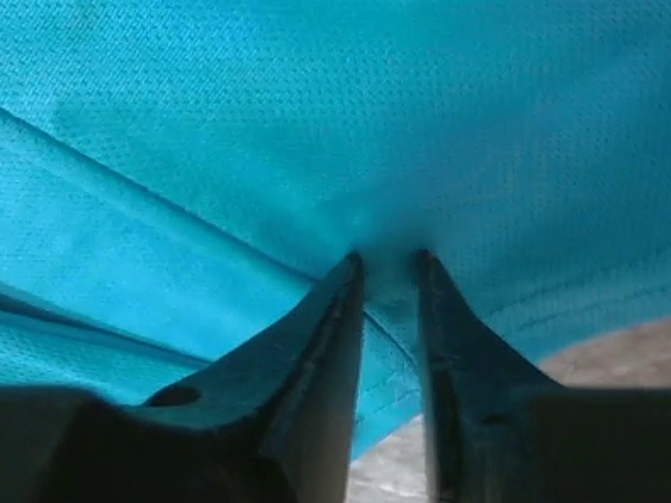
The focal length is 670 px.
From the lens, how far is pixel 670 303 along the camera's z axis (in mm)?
146

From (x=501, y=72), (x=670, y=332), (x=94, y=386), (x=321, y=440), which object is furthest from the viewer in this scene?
(x=94, y=386)

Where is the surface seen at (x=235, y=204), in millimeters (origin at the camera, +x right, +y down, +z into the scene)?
(-20, -10, 141)

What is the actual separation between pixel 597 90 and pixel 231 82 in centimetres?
6.5

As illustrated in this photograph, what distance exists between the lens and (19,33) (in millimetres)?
120

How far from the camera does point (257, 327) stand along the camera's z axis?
16.6cm

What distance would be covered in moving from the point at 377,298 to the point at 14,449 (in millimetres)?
123

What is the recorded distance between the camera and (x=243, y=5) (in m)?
0.111

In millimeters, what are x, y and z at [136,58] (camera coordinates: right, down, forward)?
(-35, -34, 120)

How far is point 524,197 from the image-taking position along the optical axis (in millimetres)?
131

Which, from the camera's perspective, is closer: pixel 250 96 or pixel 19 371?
pixel 250 96

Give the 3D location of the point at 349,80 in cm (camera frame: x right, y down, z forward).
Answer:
(0.2, -3.0, 11.6)

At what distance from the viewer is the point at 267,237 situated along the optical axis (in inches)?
5.77

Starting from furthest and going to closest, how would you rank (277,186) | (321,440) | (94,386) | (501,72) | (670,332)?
1. (94,386)
2. (670,332)
3. (277,186)
4. (501,72)
5. (321,440)

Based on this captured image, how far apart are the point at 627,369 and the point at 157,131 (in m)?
0.132

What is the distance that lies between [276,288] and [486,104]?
0.066 meters

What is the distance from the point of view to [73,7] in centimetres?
11.6

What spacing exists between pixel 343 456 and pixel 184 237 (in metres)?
0.061

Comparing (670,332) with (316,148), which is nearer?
(316,148)

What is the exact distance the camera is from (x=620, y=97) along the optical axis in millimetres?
113

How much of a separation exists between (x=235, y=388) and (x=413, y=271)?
71 mm

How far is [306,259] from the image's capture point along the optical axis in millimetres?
150

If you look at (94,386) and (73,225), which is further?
(94,386)
